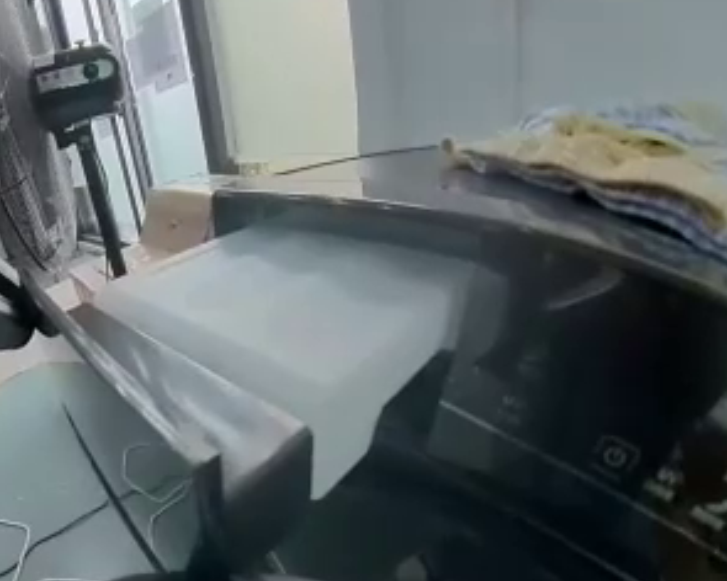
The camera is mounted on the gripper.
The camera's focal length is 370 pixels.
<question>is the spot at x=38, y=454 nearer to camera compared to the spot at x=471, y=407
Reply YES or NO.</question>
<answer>NO.</answer>
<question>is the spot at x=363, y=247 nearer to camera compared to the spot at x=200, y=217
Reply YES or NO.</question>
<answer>YES.</answer>
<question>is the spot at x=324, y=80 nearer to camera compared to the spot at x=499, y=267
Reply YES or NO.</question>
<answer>NO.</answer>
